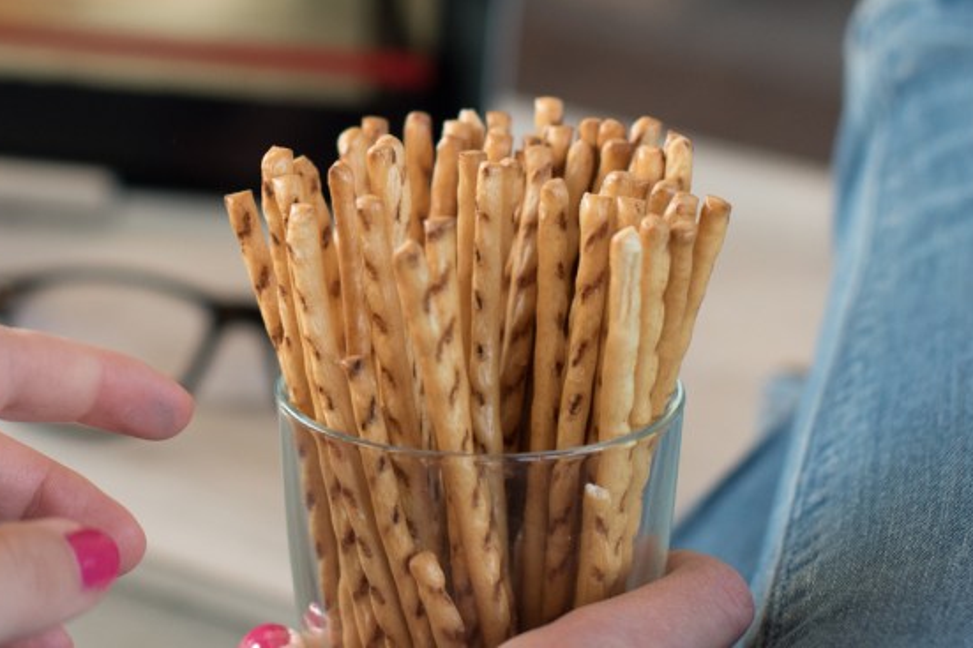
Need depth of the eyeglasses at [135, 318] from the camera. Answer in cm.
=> around 87.1 cm
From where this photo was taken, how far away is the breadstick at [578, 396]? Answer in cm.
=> around 59.5 cm
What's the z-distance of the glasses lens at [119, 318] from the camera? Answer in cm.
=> around 87.0 cm
